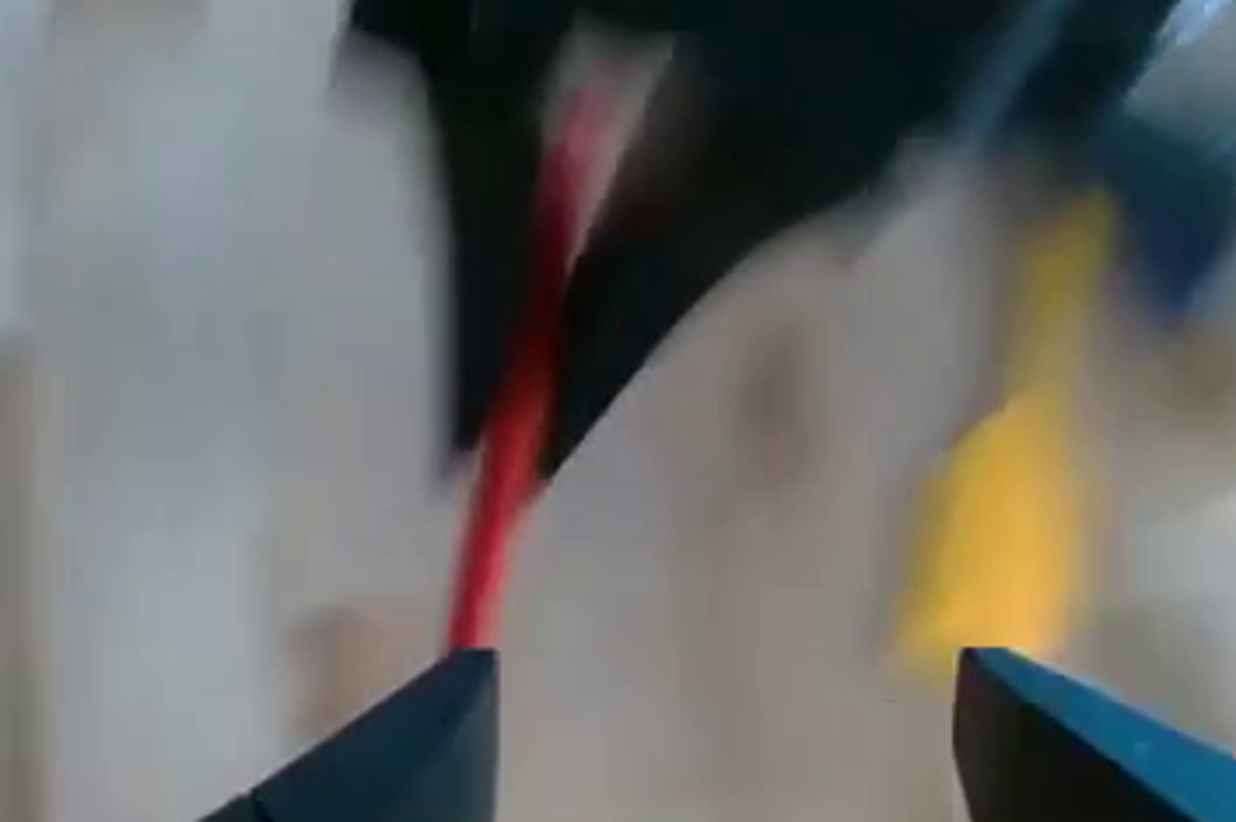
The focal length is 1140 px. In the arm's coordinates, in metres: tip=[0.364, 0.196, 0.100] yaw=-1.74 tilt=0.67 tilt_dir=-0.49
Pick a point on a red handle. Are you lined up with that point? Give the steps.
Red handle: pixel (512, 463)
Where the gripper would land if lowered straight down: (546, 748)
Offset right in the image ≈ -0.014 m
Offset up in the image ≈ 0.041 m
Image right, in the arm's axes = (cos(yaw), sin(yaw)) = (cos(-1.74), sin(-1.74)) = (-0.168, -0.986)
Image up, in the arm's axes = (-sin(yaw), cos(yaw)) = (0.986, -0.168)
Move = offset right · image right + offset up · image up = -0.014 · (-0.168, -0.986) + 0.041 · (0.986, -0.168) = (0.043, 0.007) m
Target = tip + move = (0.364, 0.196) + (0.043, 0.007) = (0.407, 0.203) m
Distance to move = √(0.043² + 0.007²) = 0.044 m
Lined up (within 0.02 m)? 0.044 ≥ 0.02, so no
